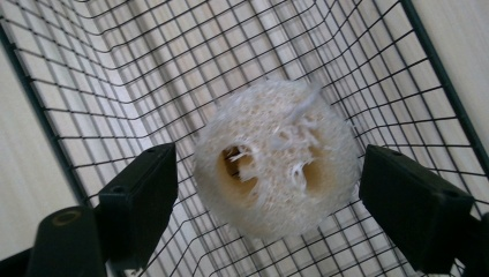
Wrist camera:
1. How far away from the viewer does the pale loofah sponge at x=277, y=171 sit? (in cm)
approx. 9.2 cm
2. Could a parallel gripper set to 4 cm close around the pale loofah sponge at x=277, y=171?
no
